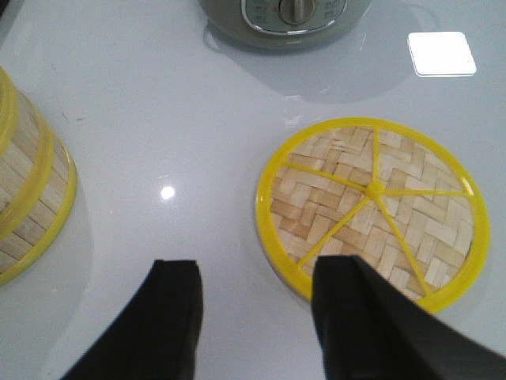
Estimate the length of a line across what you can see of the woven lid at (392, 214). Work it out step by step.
True span ≈ 22.0 cm
Edges: (257, 200), (487, 224)
Span in pixels = sqrt((487 - 257)^2 + (224 - 200)^2) = 231 px
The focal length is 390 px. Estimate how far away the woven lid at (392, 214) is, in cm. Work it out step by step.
Depth = focal length * true span / span in pixels = 390 * 22.0 / 231 = 37.1 cm
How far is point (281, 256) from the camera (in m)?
0.36
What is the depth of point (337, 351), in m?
0.08
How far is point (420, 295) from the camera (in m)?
0.34
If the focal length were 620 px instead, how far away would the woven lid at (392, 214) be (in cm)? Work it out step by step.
Depth = focal length * true span / span in pixels = 620 * 22.0 / 231 = 59.0 cm
